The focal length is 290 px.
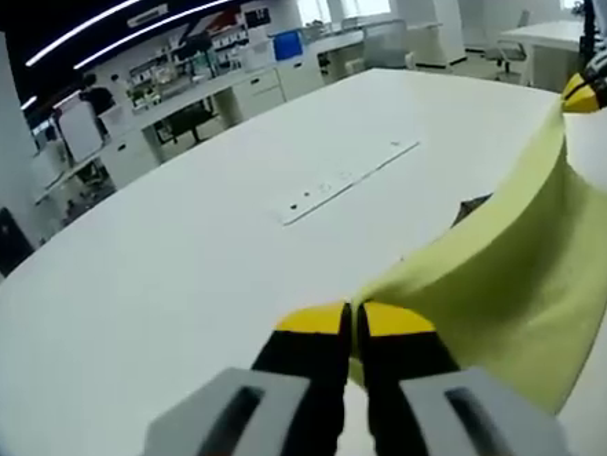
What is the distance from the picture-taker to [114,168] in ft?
6.030

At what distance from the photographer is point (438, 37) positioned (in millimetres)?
2790

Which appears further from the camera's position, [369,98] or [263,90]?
[263,90]

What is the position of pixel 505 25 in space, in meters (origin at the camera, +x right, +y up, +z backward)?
(2.932, 2.929, -2.717)

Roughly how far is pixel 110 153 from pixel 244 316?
2.093 metres

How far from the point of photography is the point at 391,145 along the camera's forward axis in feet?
1.698

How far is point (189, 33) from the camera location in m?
5.040

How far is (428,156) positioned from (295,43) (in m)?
2.283

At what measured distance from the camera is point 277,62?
7.067ft

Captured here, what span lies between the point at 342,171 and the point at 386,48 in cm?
239.2

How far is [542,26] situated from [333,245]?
298.1 cm

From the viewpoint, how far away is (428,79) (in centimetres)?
77.8

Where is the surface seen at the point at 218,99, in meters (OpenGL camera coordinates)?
(-0.853, 1.173, -2.498)

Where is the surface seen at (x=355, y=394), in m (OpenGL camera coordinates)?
(0.038, -0.147, -0.221)

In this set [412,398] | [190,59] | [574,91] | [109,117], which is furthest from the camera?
[190,59]

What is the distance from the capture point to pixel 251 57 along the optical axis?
6.803 ft

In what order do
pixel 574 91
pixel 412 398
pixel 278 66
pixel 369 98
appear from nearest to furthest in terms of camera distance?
pixel 412 398
pixel 574 91
pixel 369 98
pixel 278 66

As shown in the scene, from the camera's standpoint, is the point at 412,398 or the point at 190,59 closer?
the point at 412,398

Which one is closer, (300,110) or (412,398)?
(412,398)

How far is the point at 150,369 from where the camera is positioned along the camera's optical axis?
0.298 metres

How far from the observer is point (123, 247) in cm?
54.1

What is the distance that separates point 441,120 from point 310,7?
6.813m

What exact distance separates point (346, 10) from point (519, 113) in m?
6.027
